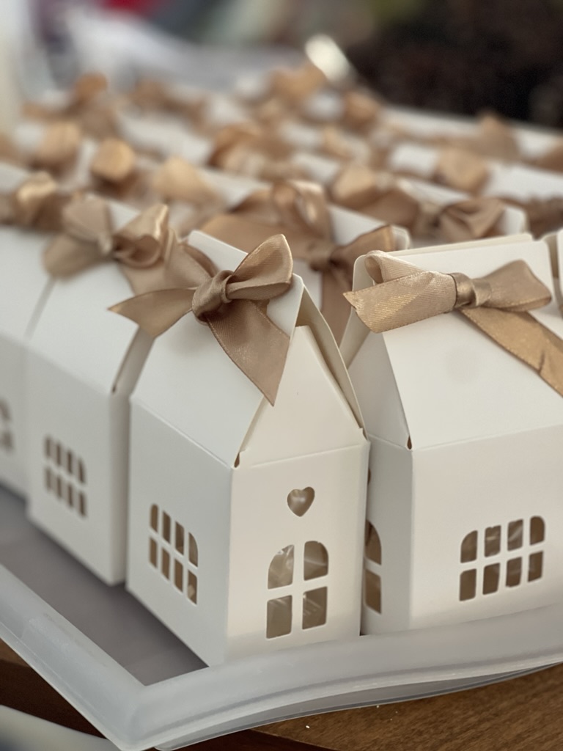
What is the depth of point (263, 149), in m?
0.950
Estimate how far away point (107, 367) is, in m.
0.717
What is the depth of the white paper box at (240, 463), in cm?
66.0
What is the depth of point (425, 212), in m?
0.766
